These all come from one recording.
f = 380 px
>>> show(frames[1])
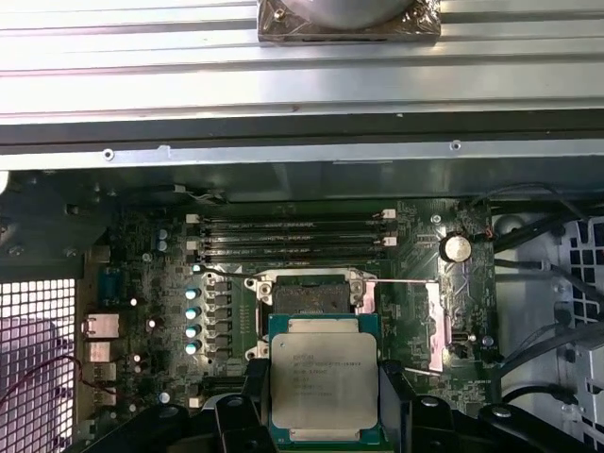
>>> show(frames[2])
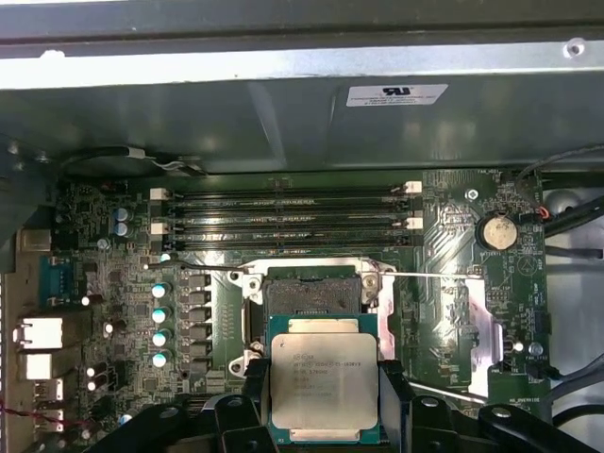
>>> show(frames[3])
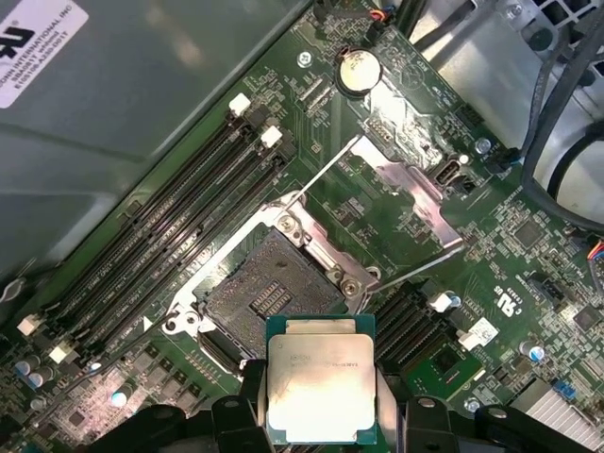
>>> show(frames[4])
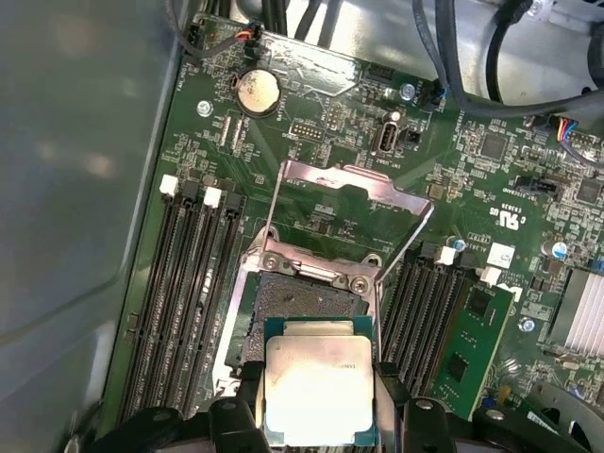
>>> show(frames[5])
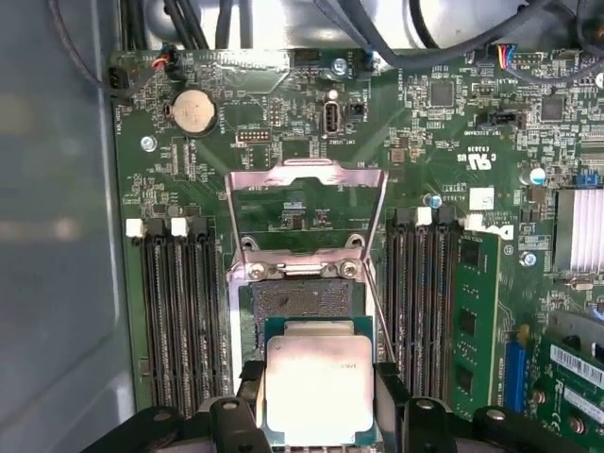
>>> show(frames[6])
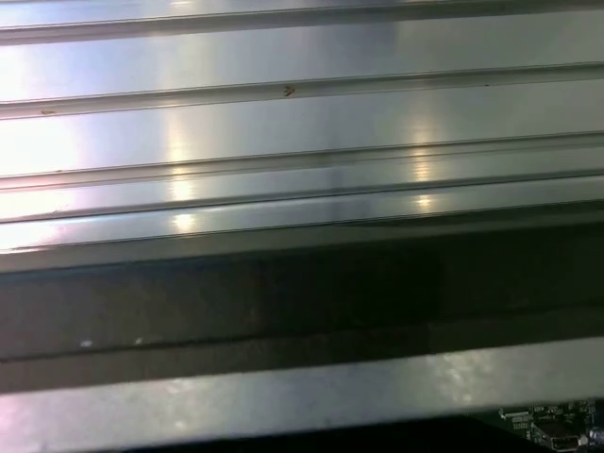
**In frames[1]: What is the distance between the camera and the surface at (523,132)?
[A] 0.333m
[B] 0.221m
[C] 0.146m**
[C]

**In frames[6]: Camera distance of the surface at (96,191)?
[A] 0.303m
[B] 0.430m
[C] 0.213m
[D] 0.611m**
[C]

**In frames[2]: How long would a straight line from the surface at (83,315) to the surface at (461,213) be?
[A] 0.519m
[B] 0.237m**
[B]

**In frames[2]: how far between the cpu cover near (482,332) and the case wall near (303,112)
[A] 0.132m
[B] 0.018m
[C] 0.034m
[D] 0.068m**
[A]

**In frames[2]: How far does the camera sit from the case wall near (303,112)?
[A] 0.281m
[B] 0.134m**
[B]

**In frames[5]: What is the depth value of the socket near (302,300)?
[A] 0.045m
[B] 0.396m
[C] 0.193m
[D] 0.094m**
[C]

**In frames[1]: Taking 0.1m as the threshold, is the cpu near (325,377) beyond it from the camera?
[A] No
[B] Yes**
[B]

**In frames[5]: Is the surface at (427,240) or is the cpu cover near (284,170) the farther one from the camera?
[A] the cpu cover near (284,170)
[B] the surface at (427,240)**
[B]

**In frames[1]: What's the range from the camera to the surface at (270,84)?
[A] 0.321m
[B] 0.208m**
[A]

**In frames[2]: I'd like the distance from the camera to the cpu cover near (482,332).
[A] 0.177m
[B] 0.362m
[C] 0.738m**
[A]

